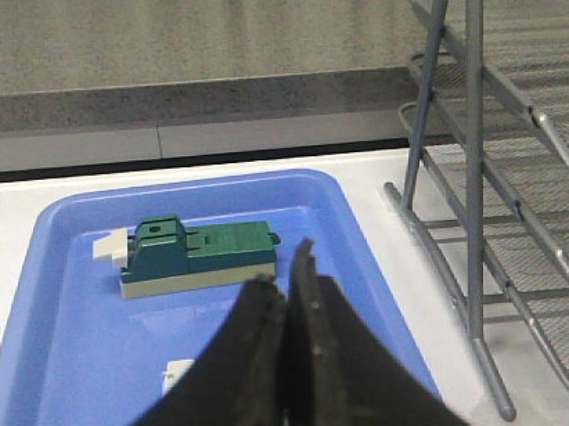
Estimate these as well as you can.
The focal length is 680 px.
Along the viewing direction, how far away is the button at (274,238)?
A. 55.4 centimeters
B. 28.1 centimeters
A.

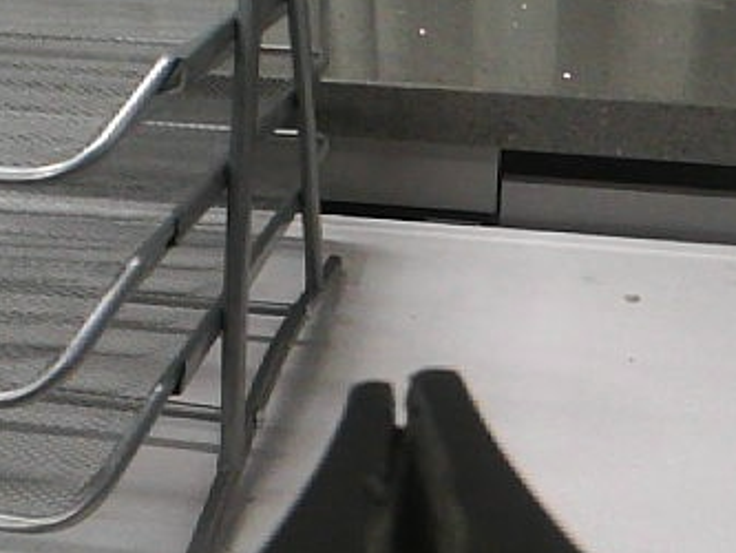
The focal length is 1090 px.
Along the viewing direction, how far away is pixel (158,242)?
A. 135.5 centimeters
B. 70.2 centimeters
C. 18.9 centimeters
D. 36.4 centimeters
D.

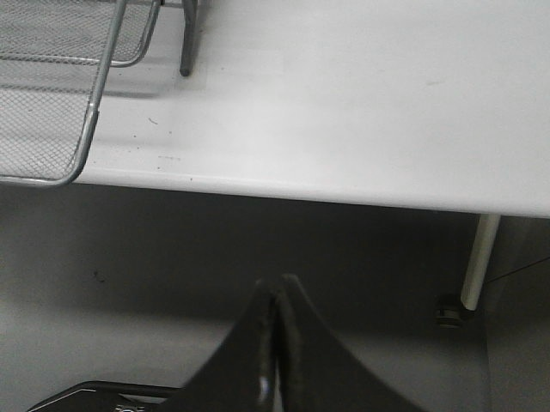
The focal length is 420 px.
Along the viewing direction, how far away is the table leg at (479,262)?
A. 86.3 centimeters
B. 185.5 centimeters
A.

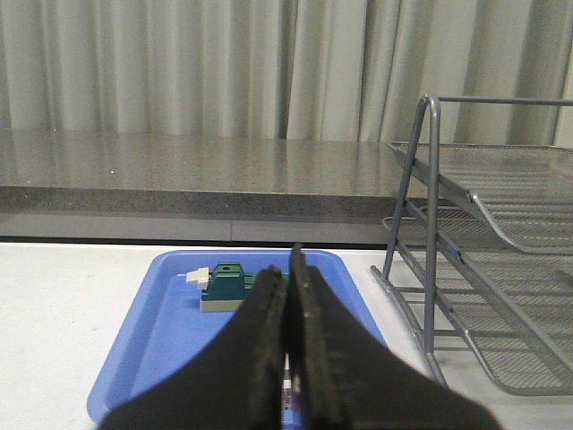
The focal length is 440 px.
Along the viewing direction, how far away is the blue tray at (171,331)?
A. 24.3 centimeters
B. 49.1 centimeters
B.

